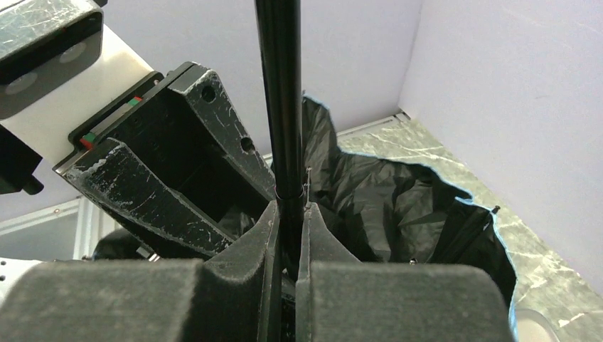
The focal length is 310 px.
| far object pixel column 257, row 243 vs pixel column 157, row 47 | Pixel column 157, row 47. |
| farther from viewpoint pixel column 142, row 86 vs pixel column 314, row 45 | Pixel column 314, row 45. |
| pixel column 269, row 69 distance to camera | 3.1in. |
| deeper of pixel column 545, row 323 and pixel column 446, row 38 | Pixel column 446, row 38. |
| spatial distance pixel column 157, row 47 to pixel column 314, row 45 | 11.6in. |
